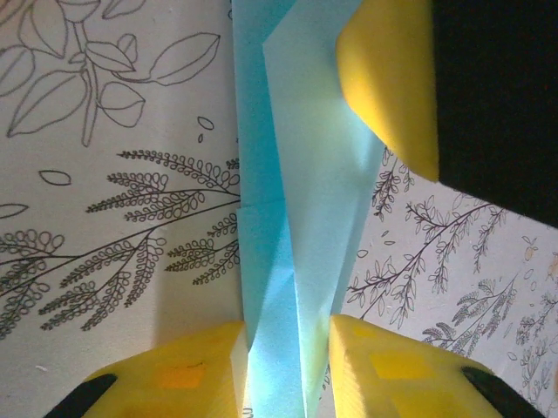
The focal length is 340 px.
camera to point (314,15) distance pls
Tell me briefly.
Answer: Point (314,15) sits 3.5 inches from the camera.
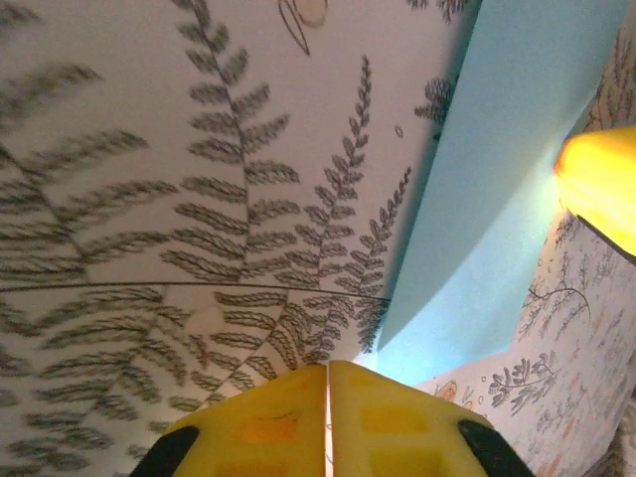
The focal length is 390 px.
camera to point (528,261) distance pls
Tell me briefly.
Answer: Point (528,261) sits 6.2 inches from the camera.
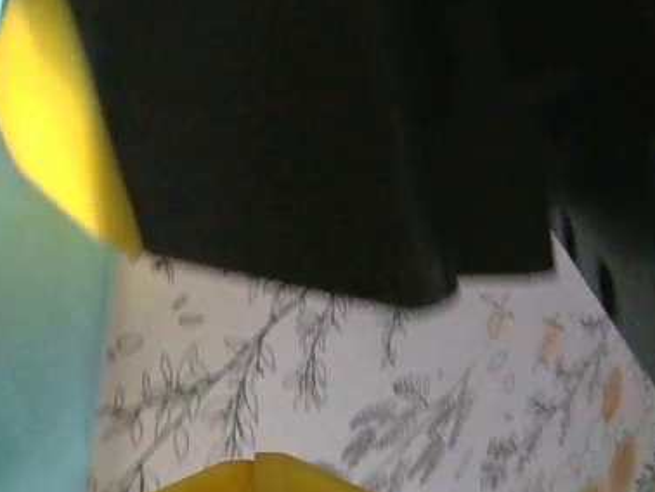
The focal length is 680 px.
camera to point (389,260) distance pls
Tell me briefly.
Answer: Point (389,260) sits 2.8 inches from the camera.
